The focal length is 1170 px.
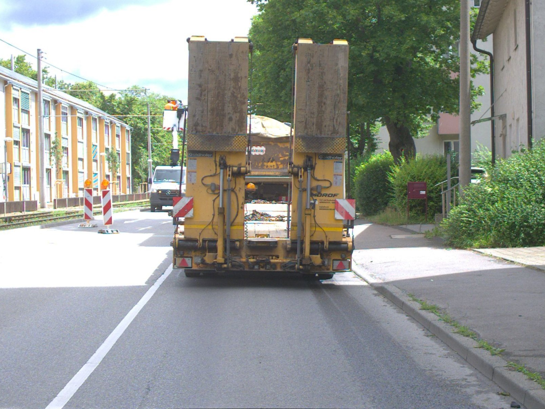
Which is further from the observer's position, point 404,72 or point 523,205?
point 404,72

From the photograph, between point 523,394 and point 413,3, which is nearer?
point 523,394

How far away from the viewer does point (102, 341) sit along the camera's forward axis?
11164 mm

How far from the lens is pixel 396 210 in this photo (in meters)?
37.4

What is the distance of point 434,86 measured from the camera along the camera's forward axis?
38.6 m

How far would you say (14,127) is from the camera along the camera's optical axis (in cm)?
7845

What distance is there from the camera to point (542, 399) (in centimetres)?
784

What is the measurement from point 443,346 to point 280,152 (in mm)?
16151

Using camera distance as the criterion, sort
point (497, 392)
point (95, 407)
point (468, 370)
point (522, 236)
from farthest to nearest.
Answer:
point (522, 236) > point (468, 370) > point (497, 392) > point (95, 407)

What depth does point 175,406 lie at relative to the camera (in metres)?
8.10

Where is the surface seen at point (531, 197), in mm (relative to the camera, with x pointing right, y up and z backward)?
(4969, 134, -22458)

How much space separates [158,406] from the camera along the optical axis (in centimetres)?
808

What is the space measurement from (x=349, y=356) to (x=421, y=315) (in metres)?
3.05

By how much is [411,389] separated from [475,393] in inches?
18.7

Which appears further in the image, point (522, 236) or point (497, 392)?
point (522, 236)

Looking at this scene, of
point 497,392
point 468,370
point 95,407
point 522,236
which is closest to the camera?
point 95,407

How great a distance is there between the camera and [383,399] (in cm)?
837

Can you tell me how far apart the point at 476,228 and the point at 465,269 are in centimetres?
454

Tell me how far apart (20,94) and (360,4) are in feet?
153

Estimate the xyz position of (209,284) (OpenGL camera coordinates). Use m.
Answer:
(-0.92, -1.17, -17.14)

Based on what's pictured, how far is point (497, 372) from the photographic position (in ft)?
29.7

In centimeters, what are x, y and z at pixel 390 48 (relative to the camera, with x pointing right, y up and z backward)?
(368, 484, -3661)

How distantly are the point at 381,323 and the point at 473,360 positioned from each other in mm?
2775
